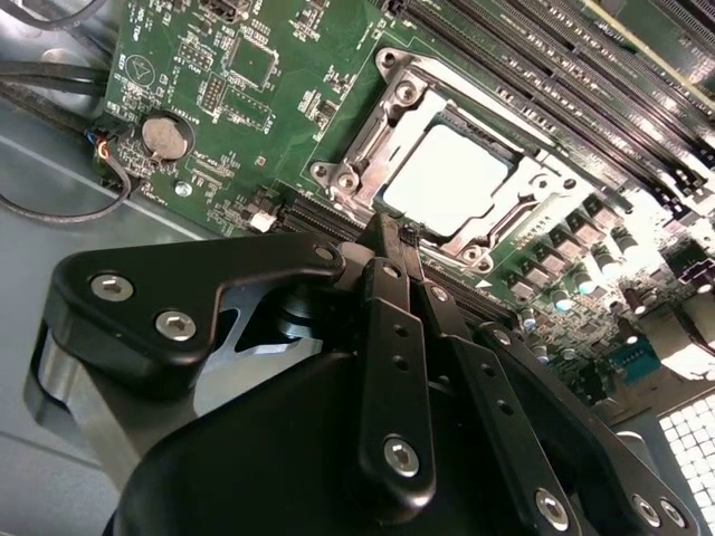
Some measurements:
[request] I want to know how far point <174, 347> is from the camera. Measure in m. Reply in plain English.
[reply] Seen from the camera, point <174, 347> lies at a depth of 0.068 metres.
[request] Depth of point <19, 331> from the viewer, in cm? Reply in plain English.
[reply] Point <19, 331> sits 15.2 centimetres from the camera.
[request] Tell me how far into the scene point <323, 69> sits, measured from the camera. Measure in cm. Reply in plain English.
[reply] The camera is separated from point <323, 69> by 17.4 centimetres.
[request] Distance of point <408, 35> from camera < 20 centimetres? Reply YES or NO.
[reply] YES
